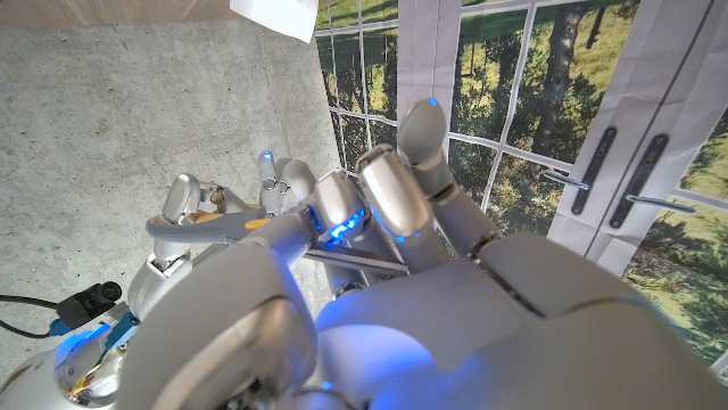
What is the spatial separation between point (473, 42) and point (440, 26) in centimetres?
7.6

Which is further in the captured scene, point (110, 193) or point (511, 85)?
point (110, 193)

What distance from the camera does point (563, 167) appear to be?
0.392m

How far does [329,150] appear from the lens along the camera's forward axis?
973 millimetres

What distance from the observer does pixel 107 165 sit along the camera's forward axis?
1.994ft

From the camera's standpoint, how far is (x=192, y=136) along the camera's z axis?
699 millimetres

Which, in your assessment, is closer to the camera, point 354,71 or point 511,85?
point 511,85

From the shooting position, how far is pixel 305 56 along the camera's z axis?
2.705ft

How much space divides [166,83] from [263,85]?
243 millimetres

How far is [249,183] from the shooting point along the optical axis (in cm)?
83.7

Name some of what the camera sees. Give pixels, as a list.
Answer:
- handle (199,222)

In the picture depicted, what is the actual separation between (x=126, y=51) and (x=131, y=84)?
6.3 centimetres

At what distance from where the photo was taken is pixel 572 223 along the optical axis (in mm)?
404

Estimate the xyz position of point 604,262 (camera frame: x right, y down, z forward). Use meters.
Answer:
(0.376, 0.073, 0.386)

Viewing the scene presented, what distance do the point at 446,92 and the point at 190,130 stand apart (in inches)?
26.14

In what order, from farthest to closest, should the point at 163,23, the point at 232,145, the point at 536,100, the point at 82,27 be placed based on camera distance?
1. the point at 232,145
2. the point at 163,23
3. the point at 82,27
4. the point at 536,100

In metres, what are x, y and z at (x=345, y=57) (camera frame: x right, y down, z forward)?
(-0.037, -0.400, 0.719)

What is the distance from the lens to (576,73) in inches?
13.87
